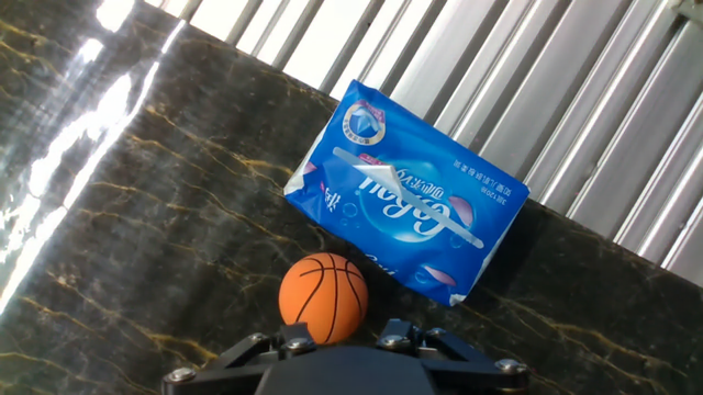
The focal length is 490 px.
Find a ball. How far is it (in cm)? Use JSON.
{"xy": [323, 295], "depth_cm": 31.2}
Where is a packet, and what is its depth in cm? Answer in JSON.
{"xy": [389, 184], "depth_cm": 31.3}
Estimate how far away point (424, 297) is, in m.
0.367
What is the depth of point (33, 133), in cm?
37.9
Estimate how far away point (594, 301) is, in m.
0.362
